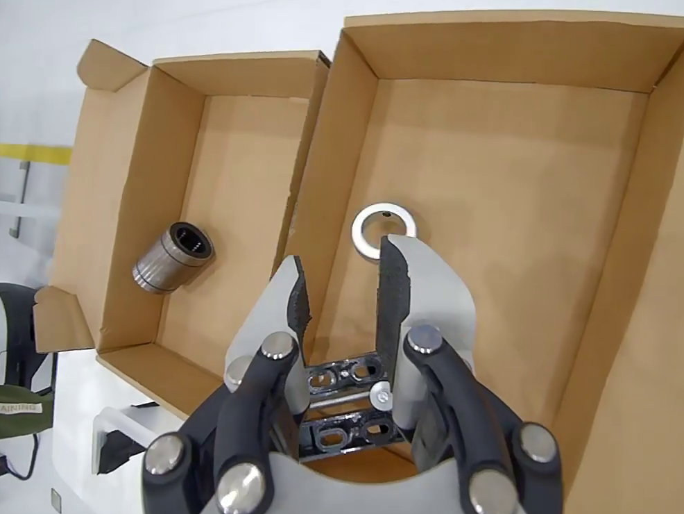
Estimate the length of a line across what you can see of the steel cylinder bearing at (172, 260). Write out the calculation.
Real size ≈ 8.4 cm
Endpoints: (144, 290), (202, 231)
Size in pixels = √((202 − 144)² + (290 − 231)²) = 83 px
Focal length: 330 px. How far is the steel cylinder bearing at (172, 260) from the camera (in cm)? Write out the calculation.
Depth = focal length × real size / size in pixels = 330 × 8.4 / 83 = 33.4 cm
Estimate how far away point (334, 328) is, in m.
0.299
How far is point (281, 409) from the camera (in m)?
0.080
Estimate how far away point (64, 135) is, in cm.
162.8
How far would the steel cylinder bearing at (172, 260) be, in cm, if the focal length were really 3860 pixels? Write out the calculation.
Depth = focal length × real size / size in pixels = 3860 × 8.4 / 83 = 390.7 cm
